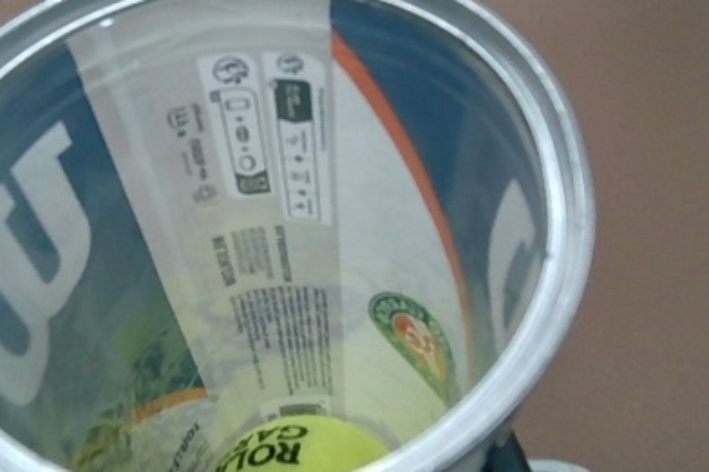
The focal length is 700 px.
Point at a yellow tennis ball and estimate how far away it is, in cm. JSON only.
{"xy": [290, 453], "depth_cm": 18.4}
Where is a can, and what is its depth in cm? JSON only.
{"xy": [239, 188], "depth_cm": 15.5}
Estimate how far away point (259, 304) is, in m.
0.175
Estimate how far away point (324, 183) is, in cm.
15.3
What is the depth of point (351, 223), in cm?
15.8
